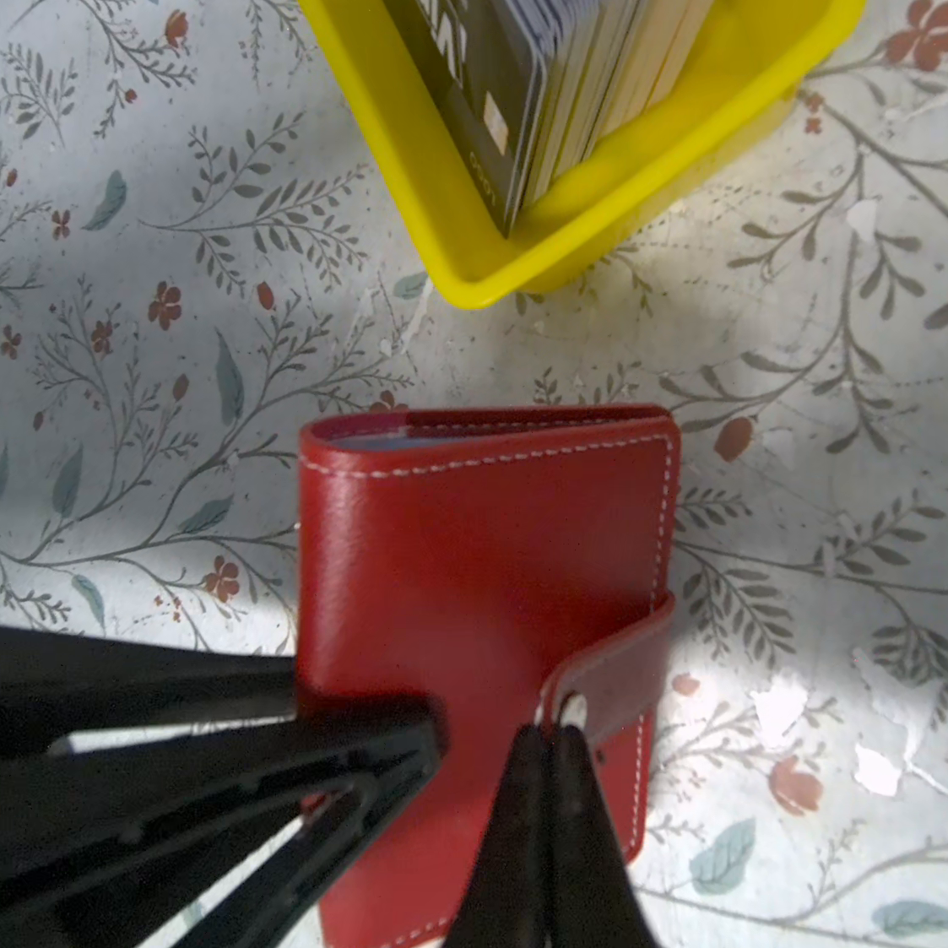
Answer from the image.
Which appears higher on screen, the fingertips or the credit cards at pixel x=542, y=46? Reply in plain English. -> In the picture, the credit cards at pixel x=542, y=46 appears higher than the fingertips.
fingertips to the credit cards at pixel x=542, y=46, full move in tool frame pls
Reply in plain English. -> 0.4 centimetres to the left, 10.2 centimetres up and 6.6 centimetres forward from the fingertips.
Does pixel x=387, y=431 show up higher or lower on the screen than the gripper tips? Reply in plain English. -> Pixel x=387, y=431 is higher in the picture.
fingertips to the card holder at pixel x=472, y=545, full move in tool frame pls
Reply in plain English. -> 1.5 centimetres to the left, 3.0 centimetres up and 1.6 centimetres forward from the fingertips.
